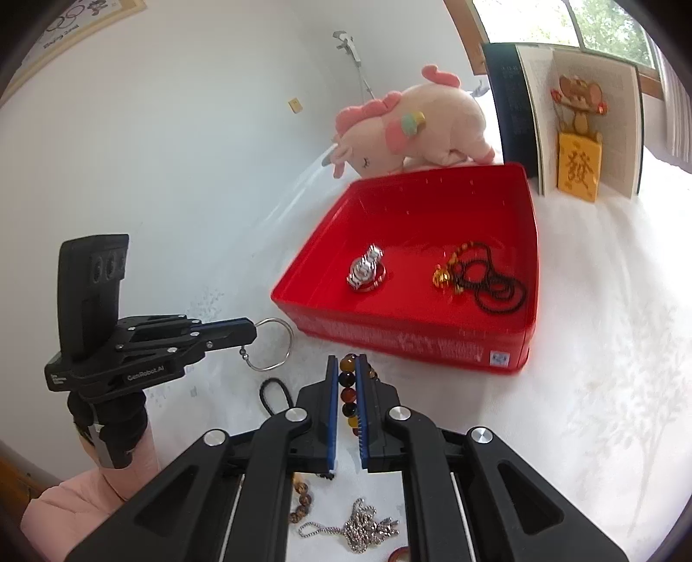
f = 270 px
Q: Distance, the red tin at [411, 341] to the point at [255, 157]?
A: ~134.3 cm
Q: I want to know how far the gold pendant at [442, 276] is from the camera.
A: ~26.9 cm
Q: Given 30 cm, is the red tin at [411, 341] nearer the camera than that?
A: yes
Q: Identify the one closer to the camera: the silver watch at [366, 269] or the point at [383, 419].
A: the point at [383, 419]
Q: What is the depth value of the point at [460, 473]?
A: ~6.3 cm
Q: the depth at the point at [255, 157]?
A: ~119.1 cm
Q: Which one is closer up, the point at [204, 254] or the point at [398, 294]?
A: the point at [398, 294]
